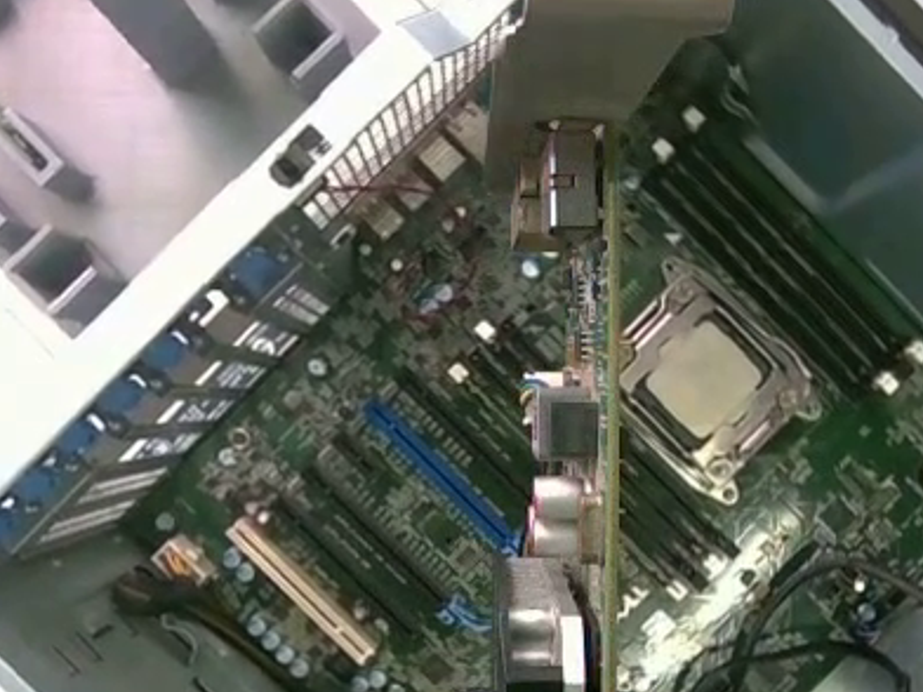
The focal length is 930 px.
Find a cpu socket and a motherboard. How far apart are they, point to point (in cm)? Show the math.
Cpu socket: pixel (712, 384), depth ≈ 42.7 cm
Motherboard: pixel (352, 504), depth ≈ 42.8 cm
Difference across the image ≈ 17.5 cm
Depth difference = 42.8 - 42.7 = 0.1 cm
Distance = √(difference across the image² + depth difference²) = √(17.5² + 0.1²) = 17.5 cm
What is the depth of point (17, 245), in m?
0.425
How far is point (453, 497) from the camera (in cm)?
42.6
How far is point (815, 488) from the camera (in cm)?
43.6
